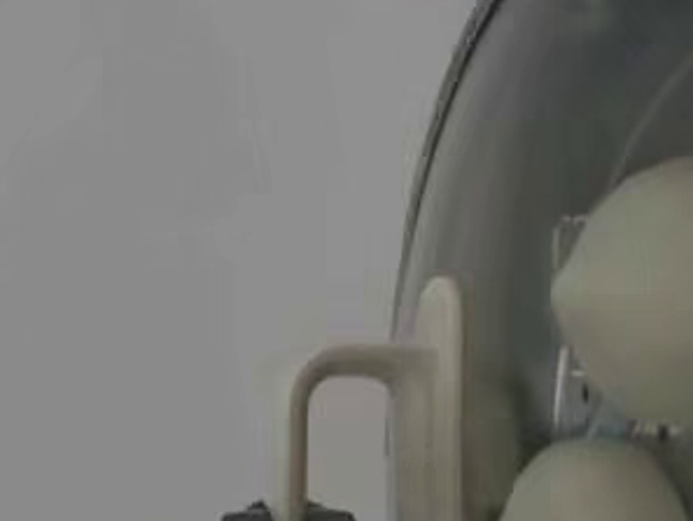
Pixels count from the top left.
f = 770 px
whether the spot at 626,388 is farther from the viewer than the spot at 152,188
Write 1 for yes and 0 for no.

0

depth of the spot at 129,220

~512 millimetres

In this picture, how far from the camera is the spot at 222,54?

~534 millimetres

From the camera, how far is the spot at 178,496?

~491 millimetres

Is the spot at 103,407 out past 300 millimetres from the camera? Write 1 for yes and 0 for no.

1

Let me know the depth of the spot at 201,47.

~532 millimetres

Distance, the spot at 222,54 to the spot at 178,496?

~301 millimetres

